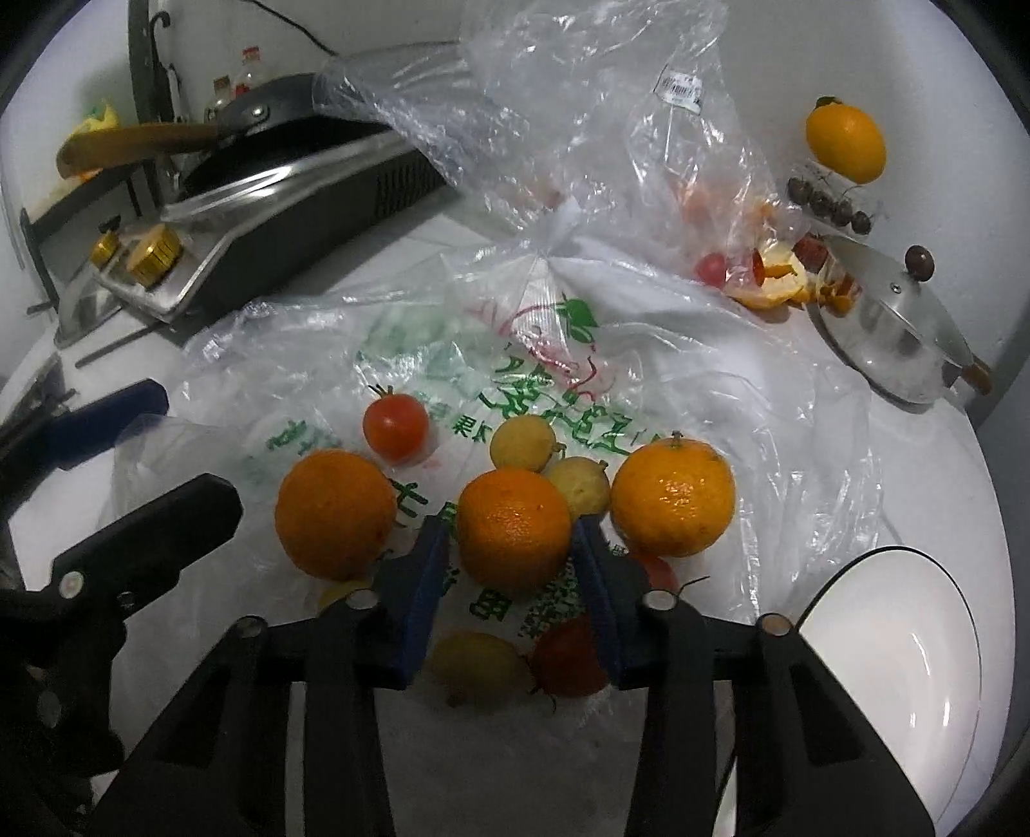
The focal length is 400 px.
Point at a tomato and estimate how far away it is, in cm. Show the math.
Pixel: (394, 425)
Edges: (385, 459), (406, 394)
Apparent span = √((406 − 385)² + (459 − 394)²) = 68 px
Physical span ≈ 2.7 cm
Distance = focal length × physical span / apparent span = 400 × 2.7 / 68 = 15.9 cm
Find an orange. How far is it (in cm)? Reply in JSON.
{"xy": [513, 518], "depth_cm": 10.9}
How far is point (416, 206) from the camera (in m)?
0.356
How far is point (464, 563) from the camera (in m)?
0.117
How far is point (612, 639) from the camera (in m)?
0.071
